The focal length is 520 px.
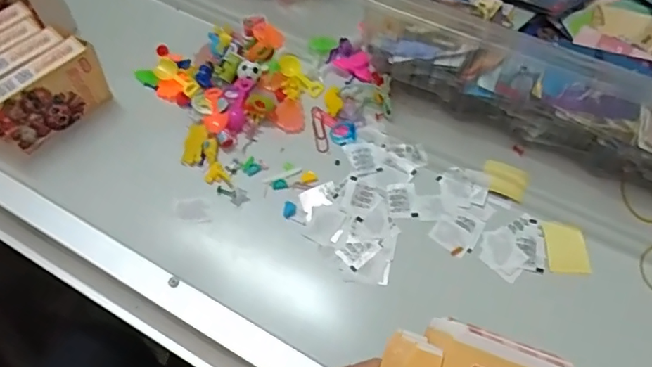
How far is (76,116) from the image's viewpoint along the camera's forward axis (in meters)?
0.47

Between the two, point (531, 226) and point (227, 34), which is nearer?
point (531, 226)

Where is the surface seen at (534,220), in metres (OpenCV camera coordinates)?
(0.170, 0.030, 0.424)

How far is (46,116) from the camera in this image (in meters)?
0.45

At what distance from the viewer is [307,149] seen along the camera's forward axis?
460mm

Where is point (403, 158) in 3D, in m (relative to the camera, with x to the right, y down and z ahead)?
(0.067, -0.022, 0.453)

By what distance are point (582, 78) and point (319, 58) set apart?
0.768ft

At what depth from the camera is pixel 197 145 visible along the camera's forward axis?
0.46 metres

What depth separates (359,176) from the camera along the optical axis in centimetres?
44.5

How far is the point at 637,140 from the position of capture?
393 mm

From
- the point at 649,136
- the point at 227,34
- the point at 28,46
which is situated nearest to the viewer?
the point at 649,136

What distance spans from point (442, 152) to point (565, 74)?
4.57 inches

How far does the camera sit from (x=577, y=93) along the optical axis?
417mm

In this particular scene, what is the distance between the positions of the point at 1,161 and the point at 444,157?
0.39m

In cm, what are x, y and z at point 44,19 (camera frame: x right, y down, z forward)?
(-26.8, -15.7, 49.5)

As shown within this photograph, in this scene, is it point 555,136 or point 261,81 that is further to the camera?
point 261,81

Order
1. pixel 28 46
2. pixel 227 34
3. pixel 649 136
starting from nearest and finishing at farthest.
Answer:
pixel 649 136 → pixel 28 46 → pixel 227 34

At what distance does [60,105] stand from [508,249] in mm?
395

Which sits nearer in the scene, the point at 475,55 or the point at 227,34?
the point at 475,55

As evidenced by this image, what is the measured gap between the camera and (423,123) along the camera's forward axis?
1.546 feet

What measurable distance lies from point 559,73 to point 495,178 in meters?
0.10

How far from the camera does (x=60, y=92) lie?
1.444 ft

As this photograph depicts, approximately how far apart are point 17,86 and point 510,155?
412 mm
